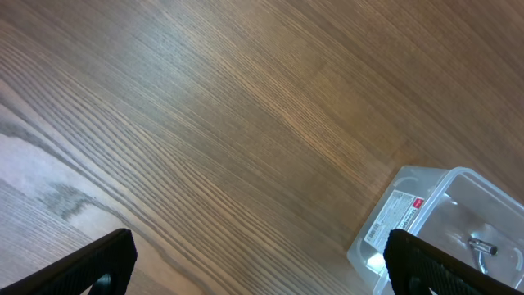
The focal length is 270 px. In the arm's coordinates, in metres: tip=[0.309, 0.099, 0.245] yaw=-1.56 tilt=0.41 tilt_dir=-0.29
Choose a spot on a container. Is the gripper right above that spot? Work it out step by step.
Container: pixel (464, 216)
Going straight down, the gripper lands at: (237, 161)
Error right in the image ≈ 0.348 m
Error up in the image ≈ -0.089 m
Image right, in the arm's axes = (cos(yaw), sin(yaw)) = (cos(-1.56), sin(-1.56)) = (0.011, -1.000)
Image up, in the arm's axes = (-sin(yaw), cos(yaw)) = (1.000, 0.011)
Move = error right × image right + error up × image up = 0.348 × (0.011, -1.000) + (-0.089) × (1.000, 0.011) = (-0.085, -0.349) m
Target = tip + move = (0.309, 0.099) + (-0.085, -0.349) = (0.224, -0.250) m
Length of the move = √((-0.085)² + (-0.349)²) = 0.359 m
Lined up (within 0.02 m)? 0.359 ≥ 0.02, so no
